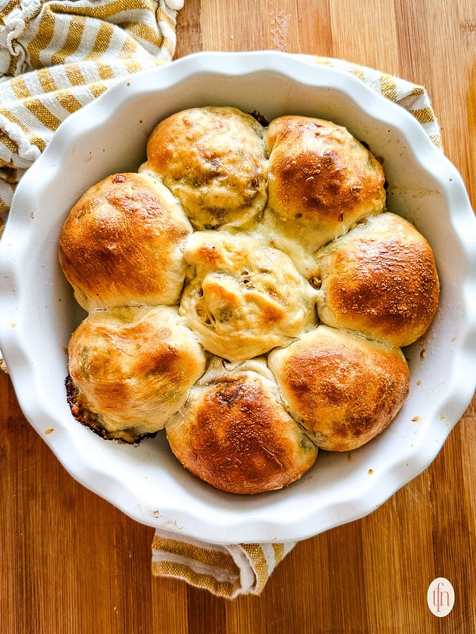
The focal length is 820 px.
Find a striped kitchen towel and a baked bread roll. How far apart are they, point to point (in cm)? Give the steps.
Striped kitchen towel: at (217, 563), depth: about 52.6 cm
Baked bread roll: at (239, 431), depth: about 45.7 cm
Gap in the image plane: about 9.5 cm
Depth gap = 52.6 - 45.7 = 6.9 cm
Total distance = sqrt(gap in the image plane^2 + depth gap^2) = sqrt(9.5^2 + 6.9^2) = 11.7 cm
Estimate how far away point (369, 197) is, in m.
0.475
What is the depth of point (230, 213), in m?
0.468
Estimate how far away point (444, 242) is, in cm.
48.5
